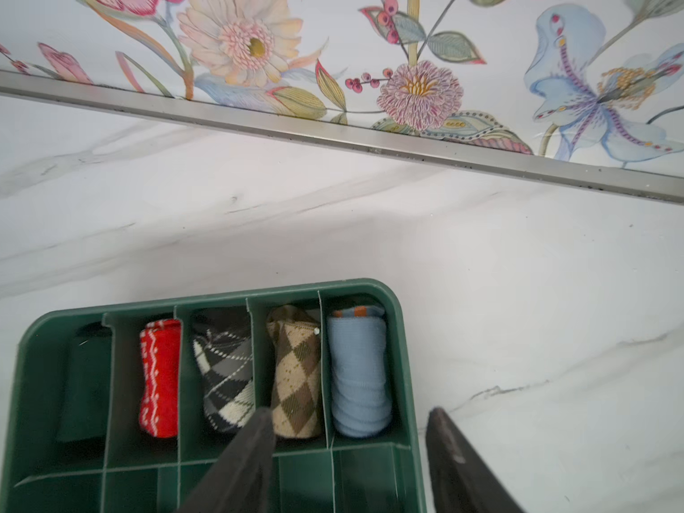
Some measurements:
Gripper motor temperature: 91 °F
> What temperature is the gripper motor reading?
The gripper motor is reading 91 °F.
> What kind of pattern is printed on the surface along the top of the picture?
Colourful flowers and leaves
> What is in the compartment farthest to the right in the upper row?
It is a rolled-up light blue piece of fabric that looks like a sock.
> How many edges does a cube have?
A cube has 12 edges.
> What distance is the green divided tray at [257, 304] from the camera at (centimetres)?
The depth of the green divided tray at [257, 304] is 25.2 centimeters.
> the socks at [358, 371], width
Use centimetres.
Measured across, the socks at [358, 371] comes to 4.5 centimeters.
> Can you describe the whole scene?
A dark green organizer with several compartments sits on a white, marble-look surface, and some of its compartments hold rolled fabric items. A floral-printed panel with a metallic strip along its edge runs across the top. Two dark gripper fingers reach in from the bottom.
